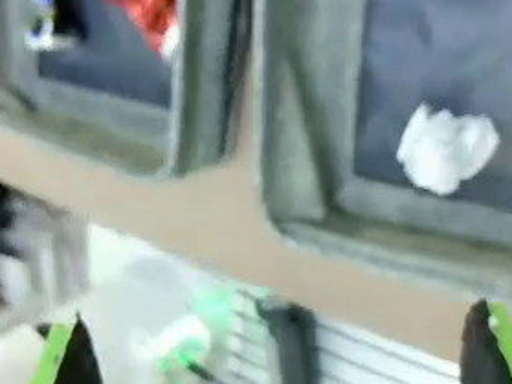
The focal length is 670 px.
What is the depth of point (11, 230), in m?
2.35
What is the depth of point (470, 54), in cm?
40.4
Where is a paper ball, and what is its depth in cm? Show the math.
Position in the image: (446, 149)
Endpoints: (404, 132), (486, 166)
Size in pixels = √((486 − 404)² + (166 − 132)²) = 89 px
Physical size ≈ 5.6 cm
Depth = focal length × physical size / size in pixels = 670 × 5.6 / 89 = 42.2 cm
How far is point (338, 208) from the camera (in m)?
0.47
